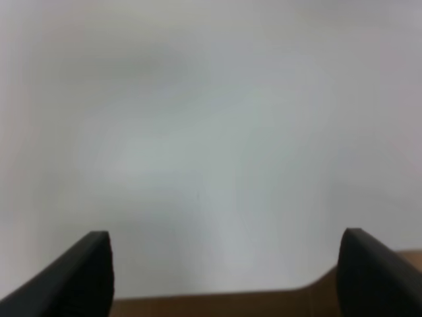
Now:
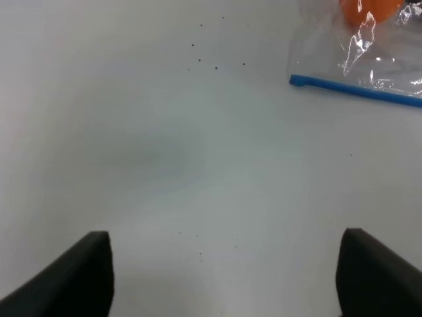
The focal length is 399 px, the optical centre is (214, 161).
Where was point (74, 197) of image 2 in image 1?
[60, 131]
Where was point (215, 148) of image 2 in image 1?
[213, 75]
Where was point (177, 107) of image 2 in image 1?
[168, 25]
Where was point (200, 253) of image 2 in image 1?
[198, 191]
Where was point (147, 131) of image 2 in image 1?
[136, 54]
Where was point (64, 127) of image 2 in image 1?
[42, 50]
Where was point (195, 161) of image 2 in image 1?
[191, 90]
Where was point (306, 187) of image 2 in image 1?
[311, 118]
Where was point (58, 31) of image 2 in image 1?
out of view
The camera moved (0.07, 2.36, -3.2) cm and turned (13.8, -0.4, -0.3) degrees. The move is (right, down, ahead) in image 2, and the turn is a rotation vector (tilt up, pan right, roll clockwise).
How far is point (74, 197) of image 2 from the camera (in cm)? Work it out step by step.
In image 1: (60, 131)
Lens distortion: small
With the camera's turn undone = (60, 131) rotated by (-13.8, 0.4, 0.3) degrees = (61, 227)
Shift in y = 227 - 197 = 30 px
Pixels from centre = 227 - 161 = 66 px
Depth = (focal length × move down - pixels from centre × move ahead) / shift = (399 × 2.36 - 66 × (-3.2)) / 30 = (941.64 - (-211.2)) / 30 = 1152.84 / 30 = 38.4 cm
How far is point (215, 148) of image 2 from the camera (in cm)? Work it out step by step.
In image 1: (213, 75)
Lens distortion: small
With the camera's turn undone = (213, 75) rotated by (-13.8, 0.4, 0.3) degrees = (216, 172)
Shift in y = 172 - 148 = 24 px
Pixels from centre = 172 - 161 = 11 px
Depth = (focal length × move down - pixels from centre × move ahead) / shift = (399 × 2.36 - 11 × (-3.2)) / 24 = (941.64 - (-35.2)) / 24 = 976.84 / 24 = 40.7 cm
